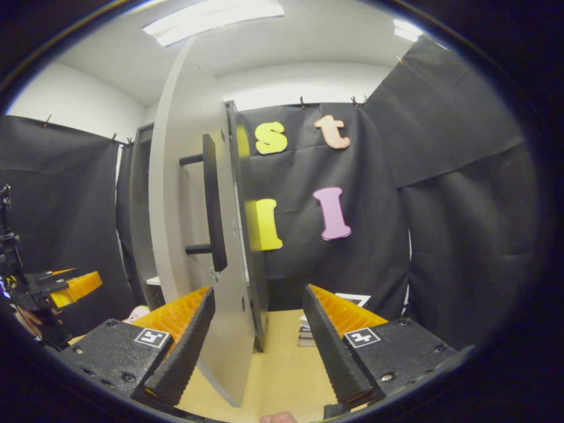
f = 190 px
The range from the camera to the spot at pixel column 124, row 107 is 102 cm.
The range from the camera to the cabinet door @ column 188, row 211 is 17 cm.
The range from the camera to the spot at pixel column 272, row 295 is 86 cm.
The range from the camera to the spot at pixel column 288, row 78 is 119 cm.
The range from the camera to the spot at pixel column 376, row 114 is 87 cm.
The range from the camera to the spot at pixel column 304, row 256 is 87 cm.
